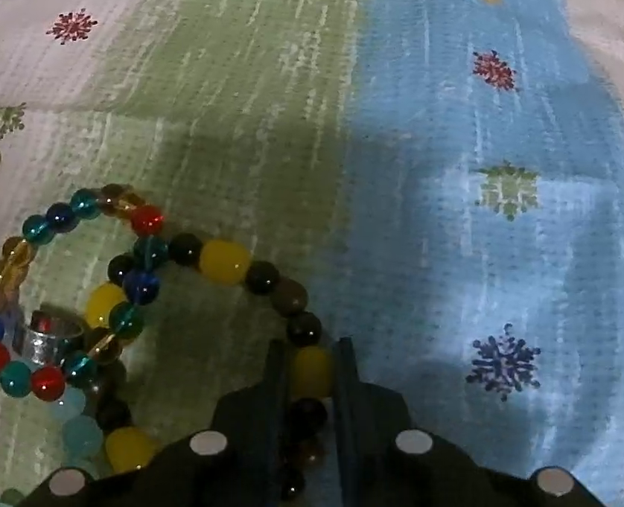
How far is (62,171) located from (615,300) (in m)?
0.19

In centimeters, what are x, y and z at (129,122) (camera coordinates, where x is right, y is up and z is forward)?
(-6.5, 4.6, 14.8)

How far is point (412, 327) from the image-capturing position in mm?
123

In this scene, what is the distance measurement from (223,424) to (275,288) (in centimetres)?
4.5

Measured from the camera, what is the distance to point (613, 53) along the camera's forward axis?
187mm

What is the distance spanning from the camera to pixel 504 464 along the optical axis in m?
0.10

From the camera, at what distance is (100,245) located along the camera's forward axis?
128 millimetres

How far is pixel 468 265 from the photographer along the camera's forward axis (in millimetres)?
131

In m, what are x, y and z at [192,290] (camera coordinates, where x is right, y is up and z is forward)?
(-0.033, -0.010, 0.124)

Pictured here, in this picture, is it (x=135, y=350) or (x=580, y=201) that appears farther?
(x=580, y=201)

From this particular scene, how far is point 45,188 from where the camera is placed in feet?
0.44

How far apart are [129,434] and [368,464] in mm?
65

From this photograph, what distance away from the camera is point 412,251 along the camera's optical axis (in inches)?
5.21

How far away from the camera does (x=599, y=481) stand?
0.327 feet

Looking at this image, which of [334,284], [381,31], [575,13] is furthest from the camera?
[575,13]

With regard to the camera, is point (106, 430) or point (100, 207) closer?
point (106, 430)

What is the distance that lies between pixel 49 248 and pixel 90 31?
109 millimetres

